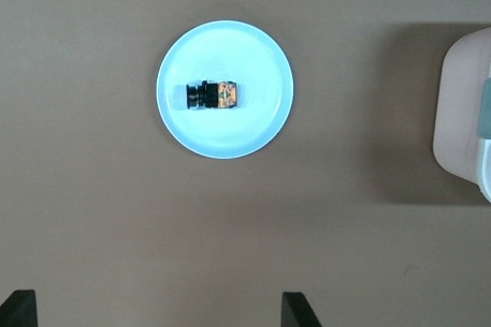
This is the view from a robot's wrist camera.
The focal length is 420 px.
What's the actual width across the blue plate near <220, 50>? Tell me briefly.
About 19cm.

